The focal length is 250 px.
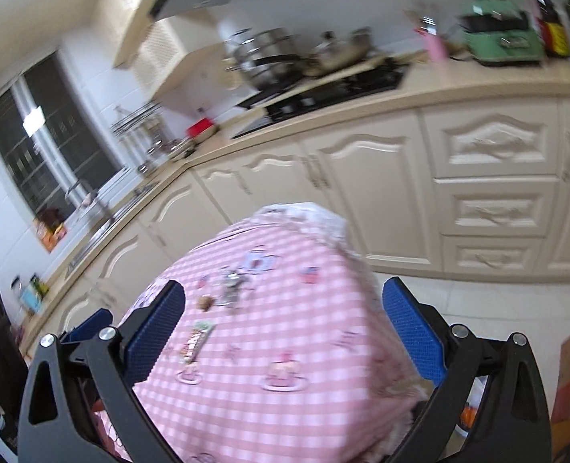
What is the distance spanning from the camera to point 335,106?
2.180ft

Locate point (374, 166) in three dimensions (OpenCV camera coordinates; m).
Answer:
(0.272, -0.194, 0.700)

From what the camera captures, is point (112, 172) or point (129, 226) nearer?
point (129, 226)

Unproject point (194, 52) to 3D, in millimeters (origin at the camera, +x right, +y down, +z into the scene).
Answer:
(-523, -1008, 1069)

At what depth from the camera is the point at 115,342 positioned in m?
0.065

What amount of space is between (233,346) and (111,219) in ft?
5.008

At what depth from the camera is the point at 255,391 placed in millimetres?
241

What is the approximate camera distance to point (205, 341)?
1.108ft

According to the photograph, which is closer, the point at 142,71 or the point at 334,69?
the point at 334,69

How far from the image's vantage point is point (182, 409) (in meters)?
0.250

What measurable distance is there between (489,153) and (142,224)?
1466mm

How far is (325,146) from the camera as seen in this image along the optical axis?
74.5 cm

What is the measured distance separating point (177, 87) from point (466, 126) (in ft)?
6.784

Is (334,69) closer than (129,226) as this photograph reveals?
Yes

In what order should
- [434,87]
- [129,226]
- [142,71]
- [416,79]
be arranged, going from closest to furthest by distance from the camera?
[434,87] < [416,79] < [129,226] < [142,71]

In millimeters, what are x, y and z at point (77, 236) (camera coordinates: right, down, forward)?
(-1463, 72, 1296)

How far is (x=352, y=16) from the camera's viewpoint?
758mm

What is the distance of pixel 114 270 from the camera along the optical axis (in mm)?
1044

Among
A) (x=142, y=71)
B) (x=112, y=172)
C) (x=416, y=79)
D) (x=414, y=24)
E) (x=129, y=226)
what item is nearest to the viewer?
(x=416, y=79)

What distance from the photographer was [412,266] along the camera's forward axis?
924 mm

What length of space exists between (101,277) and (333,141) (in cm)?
123.6

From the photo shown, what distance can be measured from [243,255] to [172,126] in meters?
1.768

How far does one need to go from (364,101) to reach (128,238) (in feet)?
4.003
